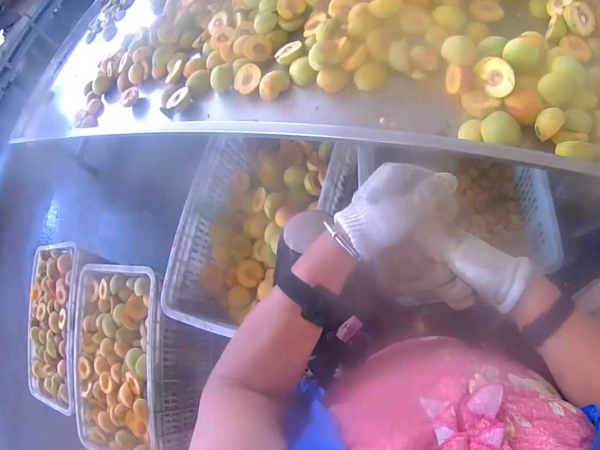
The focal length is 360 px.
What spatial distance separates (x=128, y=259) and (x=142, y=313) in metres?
0.566

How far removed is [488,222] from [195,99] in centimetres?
69.4

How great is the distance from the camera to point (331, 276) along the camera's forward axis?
0.367 metres

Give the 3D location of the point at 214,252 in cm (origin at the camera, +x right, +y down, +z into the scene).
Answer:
(-21.2, 6.5, 86.3)

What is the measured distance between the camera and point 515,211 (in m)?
0.700

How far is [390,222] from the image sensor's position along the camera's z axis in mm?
352

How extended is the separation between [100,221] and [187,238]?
2.637 ft

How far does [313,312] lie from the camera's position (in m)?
0.357

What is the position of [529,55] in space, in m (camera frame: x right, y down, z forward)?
(0.339, -0.280, 0.434)

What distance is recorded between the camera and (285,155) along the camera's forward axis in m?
0.909

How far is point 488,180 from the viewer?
0.754 m

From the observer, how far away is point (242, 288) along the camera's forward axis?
80.2cm

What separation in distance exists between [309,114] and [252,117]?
0.115m

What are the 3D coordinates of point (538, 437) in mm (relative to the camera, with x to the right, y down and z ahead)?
(166, 162, 188)

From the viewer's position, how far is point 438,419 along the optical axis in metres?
0.231

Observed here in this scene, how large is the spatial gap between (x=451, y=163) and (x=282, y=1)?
0.560 meters

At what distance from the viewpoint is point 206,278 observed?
85.7 centimetres
